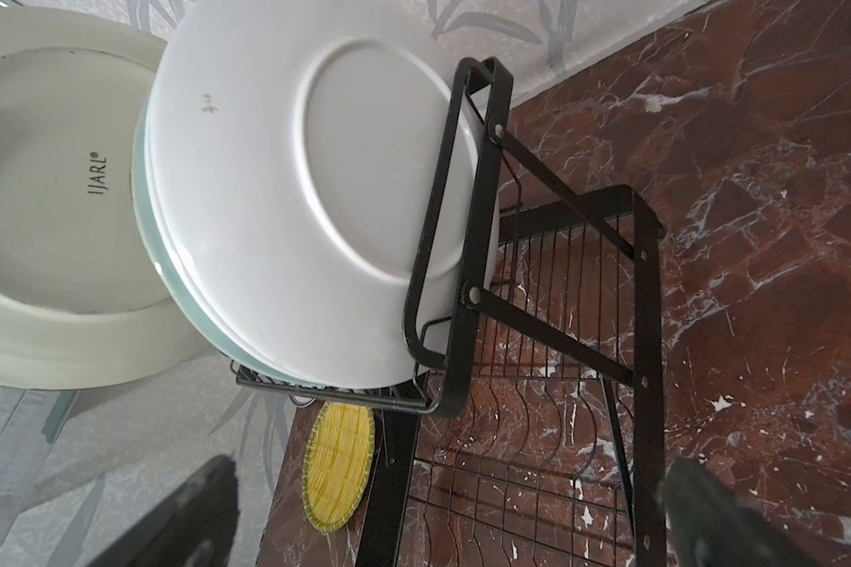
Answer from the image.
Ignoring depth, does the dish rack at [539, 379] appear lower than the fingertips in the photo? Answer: no
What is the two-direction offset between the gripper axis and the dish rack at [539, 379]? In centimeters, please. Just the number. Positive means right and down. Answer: 9.4, 24.3
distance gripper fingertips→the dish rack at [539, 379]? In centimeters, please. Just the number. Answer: 37.8
